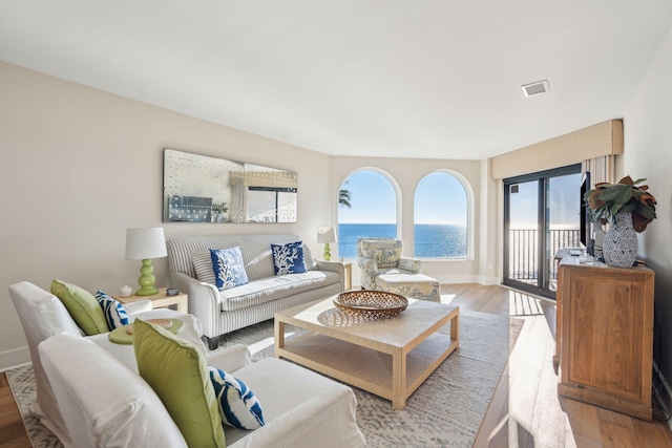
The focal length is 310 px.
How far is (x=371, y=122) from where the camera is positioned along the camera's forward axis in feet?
12.3

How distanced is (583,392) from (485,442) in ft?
2.83

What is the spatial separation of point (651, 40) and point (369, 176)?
174 inches

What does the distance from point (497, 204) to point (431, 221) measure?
1.37 meters

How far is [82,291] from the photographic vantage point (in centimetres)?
173

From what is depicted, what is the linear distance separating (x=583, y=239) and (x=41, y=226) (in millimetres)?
5100

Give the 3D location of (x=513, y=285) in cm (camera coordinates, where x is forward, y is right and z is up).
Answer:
(538, 307, -107)

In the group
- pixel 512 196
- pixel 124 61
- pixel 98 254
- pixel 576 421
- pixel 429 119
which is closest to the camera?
pixel 576 421

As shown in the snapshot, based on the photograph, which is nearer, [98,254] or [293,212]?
[98,254]

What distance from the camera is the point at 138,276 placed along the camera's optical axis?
10.4 feet

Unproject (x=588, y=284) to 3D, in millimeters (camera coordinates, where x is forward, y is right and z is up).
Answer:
(2021, 1636, -395)

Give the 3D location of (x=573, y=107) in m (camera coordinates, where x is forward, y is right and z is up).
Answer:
(3.20, 2.44, 1.20)

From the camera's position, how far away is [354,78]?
8.58ft

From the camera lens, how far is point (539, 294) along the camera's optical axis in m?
4.82

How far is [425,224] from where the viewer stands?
639cm

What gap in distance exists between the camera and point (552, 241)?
184 inches

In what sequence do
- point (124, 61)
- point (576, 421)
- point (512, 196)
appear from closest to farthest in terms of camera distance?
point (576, 421) < point (124, 61) < point (512, 196)

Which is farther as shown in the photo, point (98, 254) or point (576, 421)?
point (98, 254)

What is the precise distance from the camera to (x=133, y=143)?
312cm

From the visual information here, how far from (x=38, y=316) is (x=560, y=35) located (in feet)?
10.7

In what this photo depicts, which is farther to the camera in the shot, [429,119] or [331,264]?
[331,264]

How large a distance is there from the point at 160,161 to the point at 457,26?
3031 mm

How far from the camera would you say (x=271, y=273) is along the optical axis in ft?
13.1
